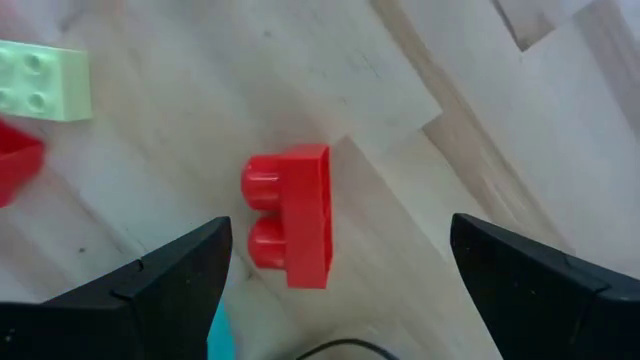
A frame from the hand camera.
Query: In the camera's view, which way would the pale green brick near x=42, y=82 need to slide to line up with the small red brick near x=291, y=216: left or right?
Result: right
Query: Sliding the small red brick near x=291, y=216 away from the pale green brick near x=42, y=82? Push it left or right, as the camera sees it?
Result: right
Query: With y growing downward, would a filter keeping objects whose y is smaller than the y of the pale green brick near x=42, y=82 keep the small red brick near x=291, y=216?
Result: no
